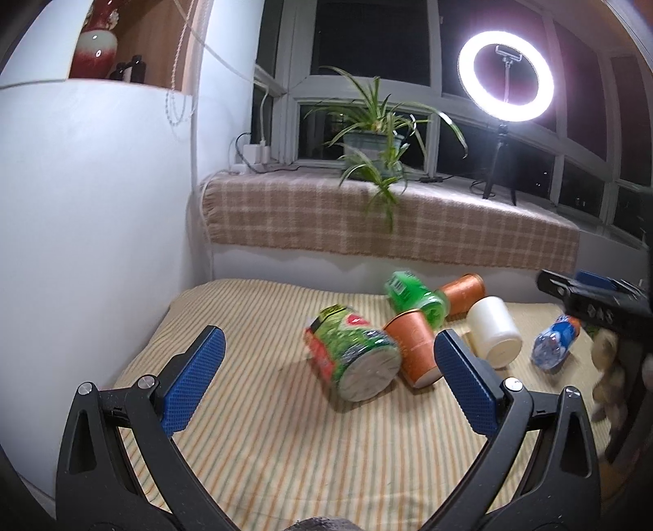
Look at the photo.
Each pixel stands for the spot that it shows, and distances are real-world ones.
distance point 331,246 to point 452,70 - 115.1 cm
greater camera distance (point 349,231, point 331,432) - point 349,231
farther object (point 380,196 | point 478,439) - point 380,196
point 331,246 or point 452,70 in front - point 331,246
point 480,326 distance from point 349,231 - 28.6 cm
